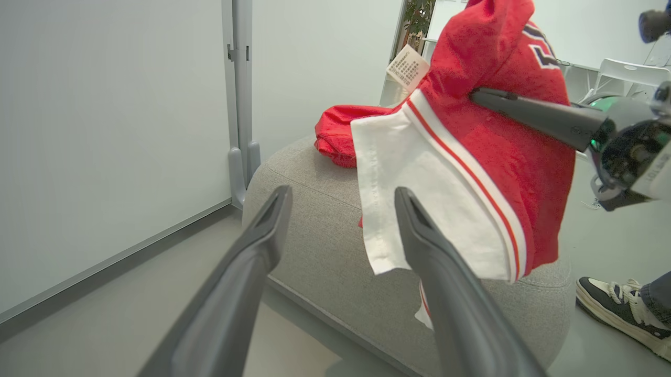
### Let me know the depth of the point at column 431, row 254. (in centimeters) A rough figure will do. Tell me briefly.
The point at column 431, row 254 lies at roughly 8 cm from the camera.

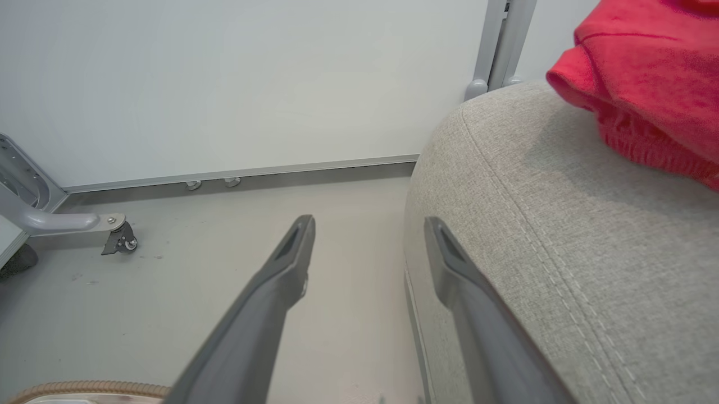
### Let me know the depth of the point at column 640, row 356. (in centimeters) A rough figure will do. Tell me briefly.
The point at column 640, row 356 lies at roughly 10 cm from the camera.

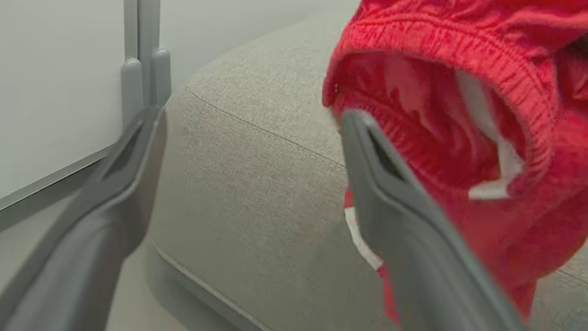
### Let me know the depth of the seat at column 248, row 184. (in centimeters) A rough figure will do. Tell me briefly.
The seat at column 248, row 184 lies at roughly 44 cm from the camera.

